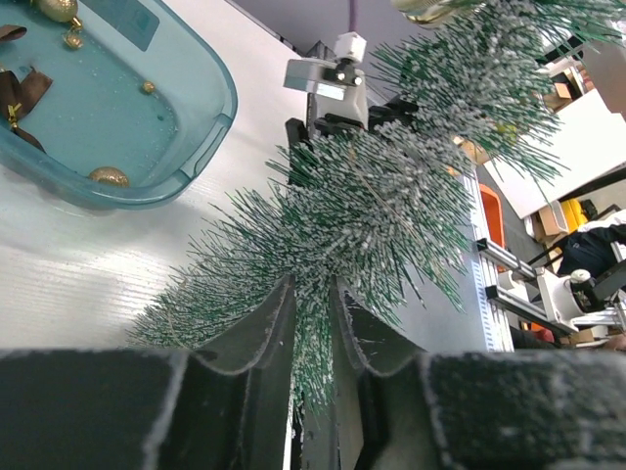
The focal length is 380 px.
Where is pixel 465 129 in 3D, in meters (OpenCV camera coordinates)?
(0.063, -0.046, 0.160)

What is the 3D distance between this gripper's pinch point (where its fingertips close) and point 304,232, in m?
0.044

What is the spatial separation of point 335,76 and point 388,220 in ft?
0.575

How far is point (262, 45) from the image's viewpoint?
2.154 ft

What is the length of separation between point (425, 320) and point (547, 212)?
382.6 cm

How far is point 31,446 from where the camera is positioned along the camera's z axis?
3.0 cm

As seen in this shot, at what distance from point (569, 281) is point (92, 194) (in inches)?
43.67

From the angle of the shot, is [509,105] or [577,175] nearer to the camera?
[509,105]

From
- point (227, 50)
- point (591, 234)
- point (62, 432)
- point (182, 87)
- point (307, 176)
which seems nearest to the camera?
point (62, 432)

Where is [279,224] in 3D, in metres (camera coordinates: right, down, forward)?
(-0.018, -0.007, 0.187)

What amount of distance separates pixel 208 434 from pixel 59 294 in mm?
355

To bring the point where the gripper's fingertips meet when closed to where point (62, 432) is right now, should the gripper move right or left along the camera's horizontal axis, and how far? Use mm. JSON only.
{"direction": "left", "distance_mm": 19}

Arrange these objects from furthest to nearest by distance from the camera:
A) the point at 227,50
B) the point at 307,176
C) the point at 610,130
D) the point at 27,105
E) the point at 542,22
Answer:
the point at 610,130 → the point at 227,50 → the point at 27,105 → the point at 307,176 → the point at 542,22

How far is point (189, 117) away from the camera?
473mm

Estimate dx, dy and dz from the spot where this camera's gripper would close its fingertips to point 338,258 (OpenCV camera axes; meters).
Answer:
(0.013, -0.008, 0.033)

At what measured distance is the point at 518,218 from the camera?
375.3cm

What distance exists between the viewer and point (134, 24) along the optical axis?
0.429 m

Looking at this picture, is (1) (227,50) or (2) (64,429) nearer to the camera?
(2) (64,429)

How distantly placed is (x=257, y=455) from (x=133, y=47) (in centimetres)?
50.6

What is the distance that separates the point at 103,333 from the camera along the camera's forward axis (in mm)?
335

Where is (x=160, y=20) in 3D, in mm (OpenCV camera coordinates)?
(-174, -244, 424)

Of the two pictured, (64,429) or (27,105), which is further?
(27,105)

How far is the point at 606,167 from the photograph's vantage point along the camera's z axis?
332.0cm

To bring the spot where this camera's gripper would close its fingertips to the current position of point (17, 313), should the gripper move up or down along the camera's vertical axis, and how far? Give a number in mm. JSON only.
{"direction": "down", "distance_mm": 42}

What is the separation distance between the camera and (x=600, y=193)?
3.551m

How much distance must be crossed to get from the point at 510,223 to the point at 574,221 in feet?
2.312

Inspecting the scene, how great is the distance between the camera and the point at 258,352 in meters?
0.078
